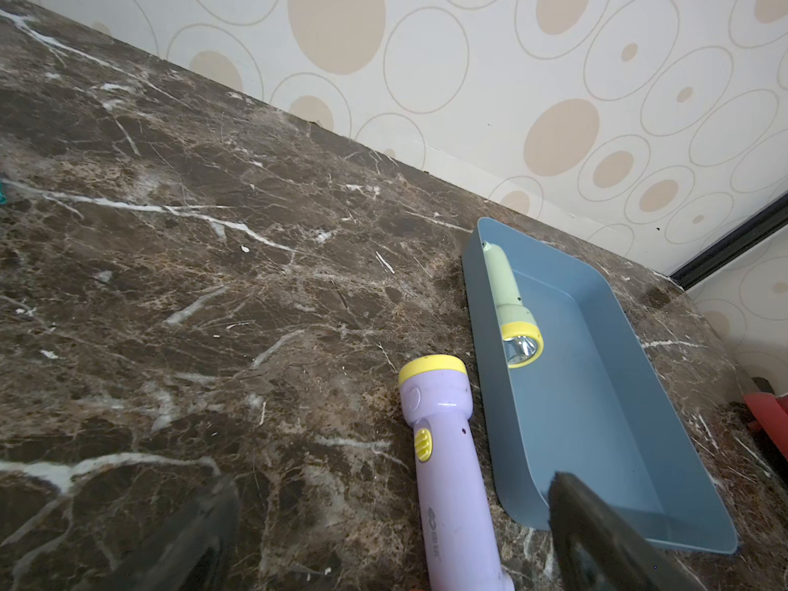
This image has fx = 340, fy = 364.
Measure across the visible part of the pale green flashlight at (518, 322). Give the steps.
Physical span ≈ 11.4 cm
Edges: (501, 248), (528, 364)
Span in pixels = sqrt((528 - 501)^2 + (364 - 248)^2) = 119 px
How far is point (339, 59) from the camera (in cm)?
39.8
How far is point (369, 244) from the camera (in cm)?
31.8
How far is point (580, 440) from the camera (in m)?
0.284
